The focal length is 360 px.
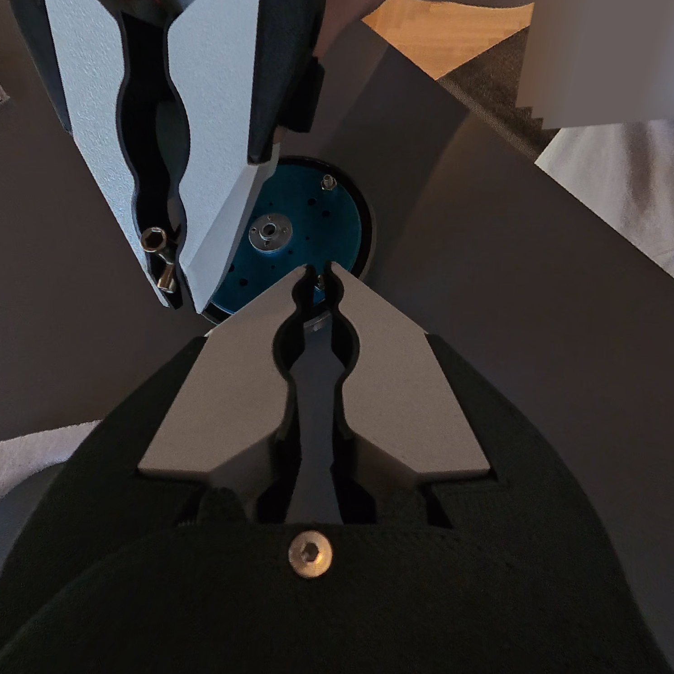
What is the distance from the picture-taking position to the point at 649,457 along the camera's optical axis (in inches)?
5.79

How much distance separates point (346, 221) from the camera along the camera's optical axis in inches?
6.33

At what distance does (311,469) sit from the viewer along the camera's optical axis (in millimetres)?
158

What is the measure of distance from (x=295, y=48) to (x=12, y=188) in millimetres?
244

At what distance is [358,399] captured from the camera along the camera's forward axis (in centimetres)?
8.0

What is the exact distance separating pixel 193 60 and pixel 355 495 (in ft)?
0.520

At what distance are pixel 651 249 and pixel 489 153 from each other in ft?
0.377

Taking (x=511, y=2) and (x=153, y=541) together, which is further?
(x=511, y=2)

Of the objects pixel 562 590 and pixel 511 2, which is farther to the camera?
pixel 511 2

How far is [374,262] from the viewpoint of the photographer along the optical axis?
0.595 feet

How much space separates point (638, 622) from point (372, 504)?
10.6 cm

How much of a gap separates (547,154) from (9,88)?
0.405 meters

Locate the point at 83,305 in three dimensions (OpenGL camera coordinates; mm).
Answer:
(-138, 18, -191)

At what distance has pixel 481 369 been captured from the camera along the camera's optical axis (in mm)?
162

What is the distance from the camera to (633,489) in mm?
145

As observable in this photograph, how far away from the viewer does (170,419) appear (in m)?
0.075

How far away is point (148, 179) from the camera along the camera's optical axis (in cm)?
11.5

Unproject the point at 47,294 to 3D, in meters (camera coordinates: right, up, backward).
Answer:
(-0.162, 0.024, -0.196)

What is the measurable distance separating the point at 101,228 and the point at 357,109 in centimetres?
17.0

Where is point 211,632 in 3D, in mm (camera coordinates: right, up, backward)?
(-15, -35, -47)
